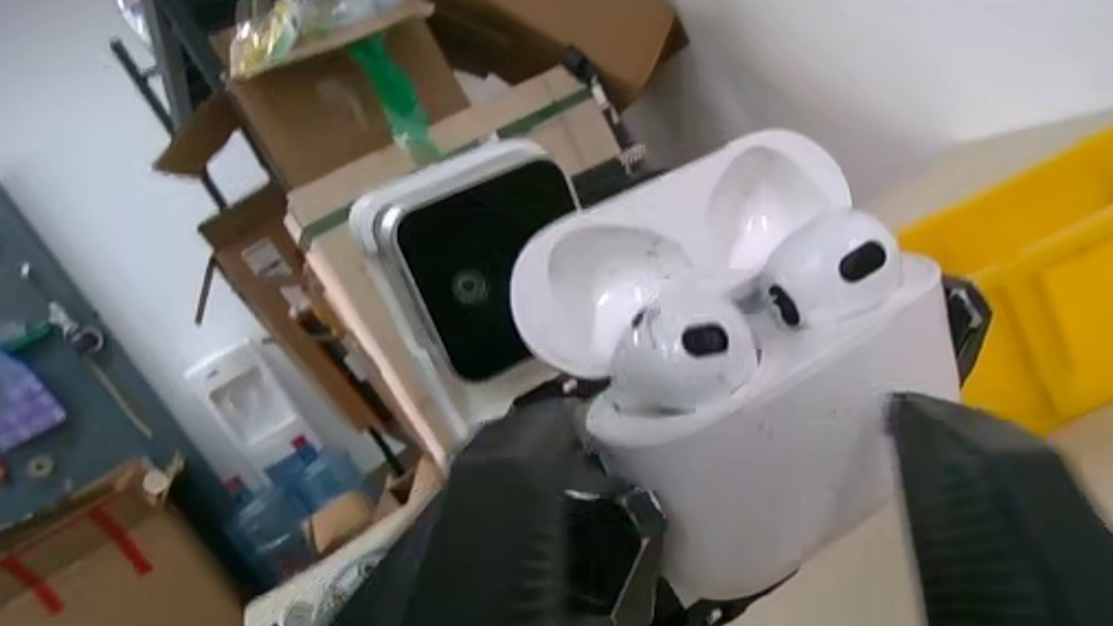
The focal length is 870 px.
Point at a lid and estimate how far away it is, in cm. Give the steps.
Location: (703, 225)
Endpoints: (524, 336), (816, 144)
Apparent size = sqrt((816 - 524)^2 + (336 - 144)^2) = 349 px
Physical size ≈ 4.7 cm
Distance = focal length * physical size / apparent size = 870 * 4.7 / 349 = 11.7 cm
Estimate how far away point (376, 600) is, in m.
0.074
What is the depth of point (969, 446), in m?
0.081
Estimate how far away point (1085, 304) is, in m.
0.351
